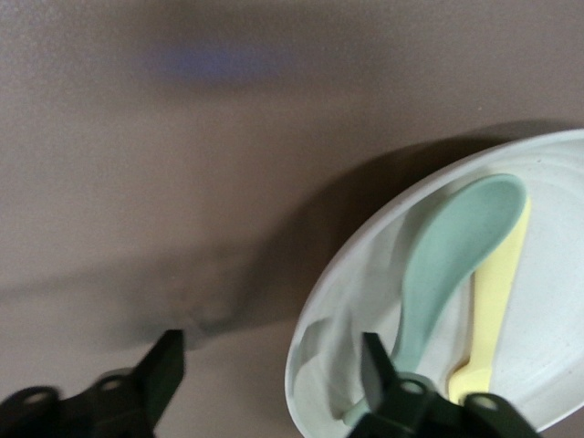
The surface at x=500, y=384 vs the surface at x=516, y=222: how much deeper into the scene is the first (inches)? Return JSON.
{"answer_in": 2.7}
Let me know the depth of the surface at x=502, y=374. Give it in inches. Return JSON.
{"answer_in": 8.3}
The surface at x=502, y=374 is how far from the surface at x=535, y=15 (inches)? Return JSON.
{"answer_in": 7.5}
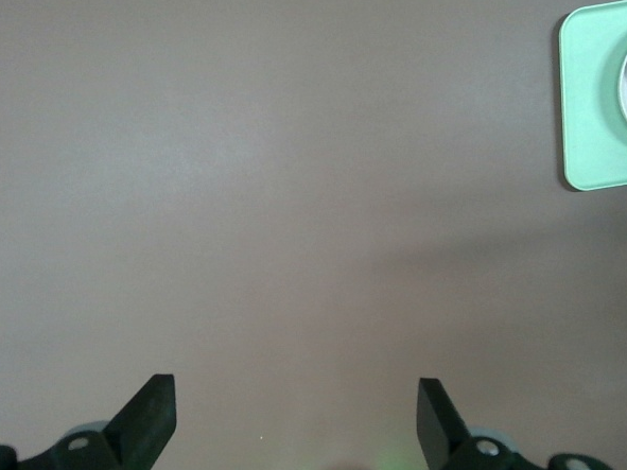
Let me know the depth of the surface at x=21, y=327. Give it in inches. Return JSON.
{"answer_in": 27.0}
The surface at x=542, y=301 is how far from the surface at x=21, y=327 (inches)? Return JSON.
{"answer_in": 34.2}
